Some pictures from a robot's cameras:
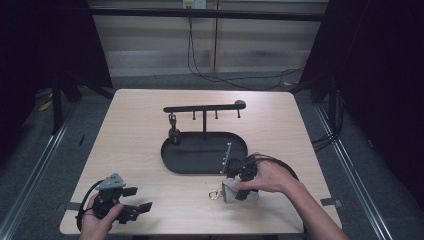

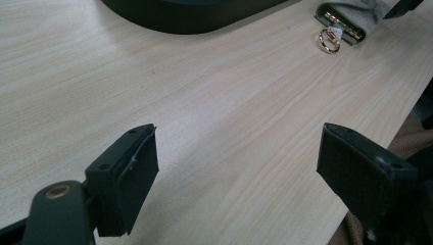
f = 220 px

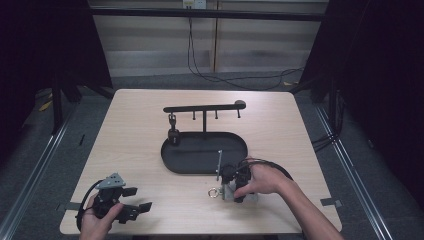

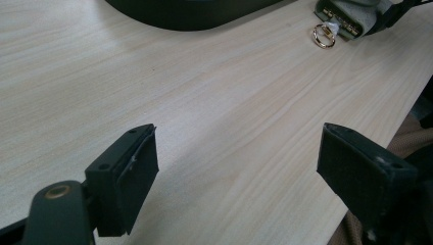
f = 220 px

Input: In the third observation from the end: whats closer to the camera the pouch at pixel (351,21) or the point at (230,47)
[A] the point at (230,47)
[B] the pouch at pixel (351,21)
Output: A
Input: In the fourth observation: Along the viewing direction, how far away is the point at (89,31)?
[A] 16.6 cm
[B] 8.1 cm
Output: A
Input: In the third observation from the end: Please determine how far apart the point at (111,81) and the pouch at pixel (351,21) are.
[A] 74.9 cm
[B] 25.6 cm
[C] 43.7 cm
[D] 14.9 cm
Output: B
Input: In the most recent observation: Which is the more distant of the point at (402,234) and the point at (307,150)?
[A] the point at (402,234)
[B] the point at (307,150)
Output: B
